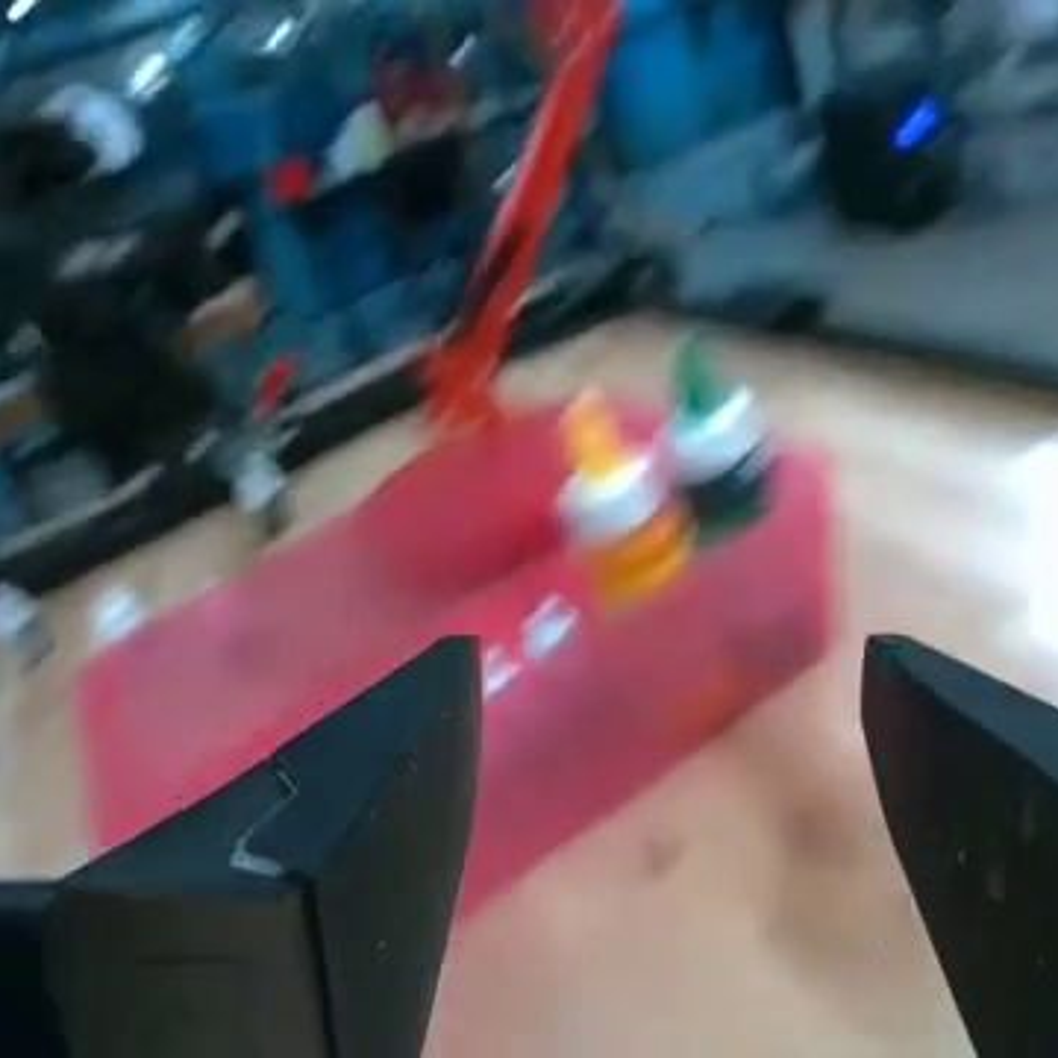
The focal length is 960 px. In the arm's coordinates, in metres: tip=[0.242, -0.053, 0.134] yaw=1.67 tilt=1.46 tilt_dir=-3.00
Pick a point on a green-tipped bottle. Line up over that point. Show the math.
Green-tipped bottle: at (718, 454)
Going straight down, the gripper lands: below the picture
Gap right in the picture ~ 0.005 m
Gap up in the picture ~ 0.183 m
Picture right, in the arm's axes = (cos(yaw), sin(yaw)) = (cos(1.67), sin(1.67)) = (-0.099, 0.995)
Picture up, in the arm's axes = (-sin(yaw), cos(yaw)) = (-0.995, -0.099)
Move = gap right * picture right + gap up * picture up = 0.005 * (-0.099, 0.995) + 0.183 * (-0.995, -0.099) = (-0.183, -0.013) m
New position = tip + move = (0.242, -0.053) + (-0.183, -0.013) = (0.059, -0.066) m
Length of the move = sqrt((-0.183)**2 + (-0.013)**2) = 0.183 m
Lined up before moving (within 0.02 m)? 0.183 >= 0.02, so no
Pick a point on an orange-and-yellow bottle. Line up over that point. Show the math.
Orange-and-yellow bottle: at (627, 530)
Going straight down, the gripper lands: below the picture
Gap right in the picture ~ -0.027 m
Gap up in the picture ~ 0.171 m
Picture right, in the arm's axes = (cos(yaw), sin(yaw)) = (cos(1.67), sin(1.67)) = (-0.099, 0.995)
Picture up, in the arm's axes = (-sin(yaw), cos(yaw)) = (-0.995, -0.099)
Move = gap right * picture right + gap up * picture up = -0.027 * (-0.099, 0.995) + 0.171 * (-0.995, -0.099) = (-0.167, -0.044) m
New position = tip + move = (0.242, -0.053) + (-0.167, -0.044) = (0.075, -0.097) m
Length of the move = sqrt((-0.167)**2 + (-0.044)**2) = 0.173 m
Lined up before moving (within 0.02 m)? 0.173 >= 0.02, so no
